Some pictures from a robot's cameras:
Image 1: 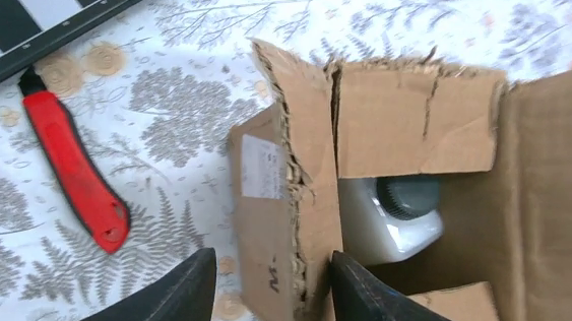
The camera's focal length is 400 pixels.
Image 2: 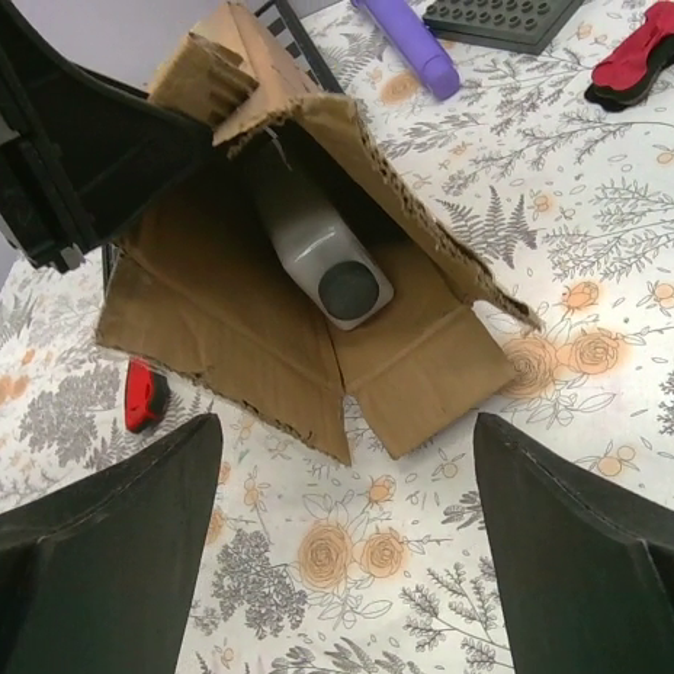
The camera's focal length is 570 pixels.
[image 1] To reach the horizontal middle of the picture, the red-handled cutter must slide right.
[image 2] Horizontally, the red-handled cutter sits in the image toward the left.
